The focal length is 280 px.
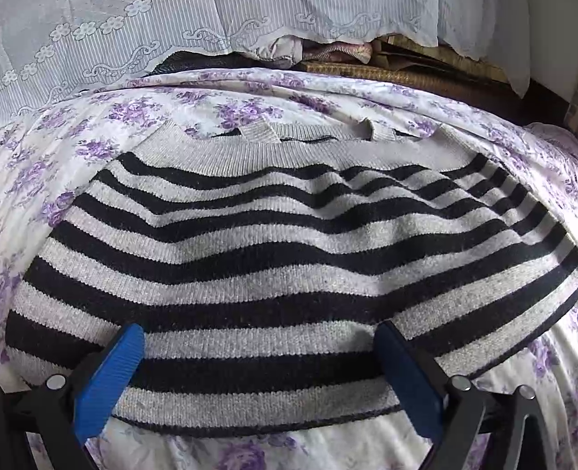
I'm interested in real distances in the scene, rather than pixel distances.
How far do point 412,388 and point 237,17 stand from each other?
1.960 ft

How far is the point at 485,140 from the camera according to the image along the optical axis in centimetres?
30.0

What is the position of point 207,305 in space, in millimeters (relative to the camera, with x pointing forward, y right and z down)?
(121, -37, 32)

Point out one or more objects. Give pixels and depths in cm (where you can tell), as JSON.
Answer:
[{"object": "white lace curtain", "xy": [126, 19]}, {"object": "black-and-grey striped sweater", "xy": [297, 259], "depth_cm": 13.4}, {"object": "woven brown mat", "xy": [396, 73], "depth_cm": 50.6}]

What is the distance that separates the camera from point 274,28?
1.424 ft

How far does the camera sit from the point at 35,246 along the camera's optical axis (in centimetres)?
13.6

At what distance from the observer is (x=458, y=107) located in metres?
0.340

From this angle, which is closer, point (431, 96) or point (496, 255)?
point (496, 255)

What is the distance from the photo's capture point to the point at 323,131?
27.7cm

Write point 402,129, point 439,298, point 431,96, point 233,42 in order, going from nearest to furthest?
1. point 439,298
2. point 402,129
3. point 431,96
4. point 233,42

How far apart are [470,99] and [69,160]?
2.708 ft

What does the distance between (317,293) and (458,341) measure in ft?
0.246

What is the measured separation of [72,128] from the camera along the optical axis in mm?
264

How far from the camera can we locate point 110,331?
10.2cm

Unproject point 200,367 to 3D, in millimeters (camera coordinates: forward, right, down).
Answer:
(100, -35, 54)

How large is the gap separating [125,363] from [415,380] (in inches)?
4.07

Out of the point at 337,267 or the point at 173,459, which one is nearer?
the point at 173,459

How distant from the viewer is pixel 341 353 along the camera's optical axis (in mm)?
107
